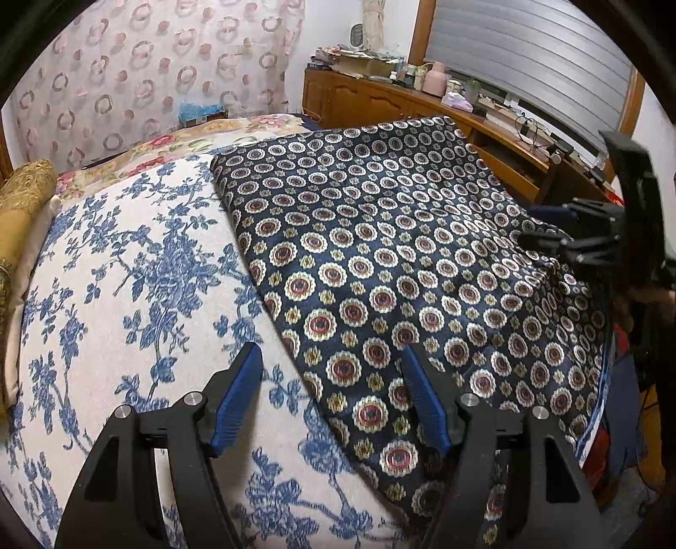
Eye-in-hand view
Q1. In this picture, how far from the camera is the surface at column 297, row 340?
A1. ~12.5 cm

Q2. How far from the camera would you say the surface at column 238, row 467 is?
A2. ~8.7 cm

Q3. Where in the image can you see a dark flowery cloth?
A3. column 380, row 262

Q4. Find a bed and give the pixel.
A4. column 127, row 275

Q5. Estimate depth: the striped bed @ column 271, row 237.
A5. No striped bed in this image

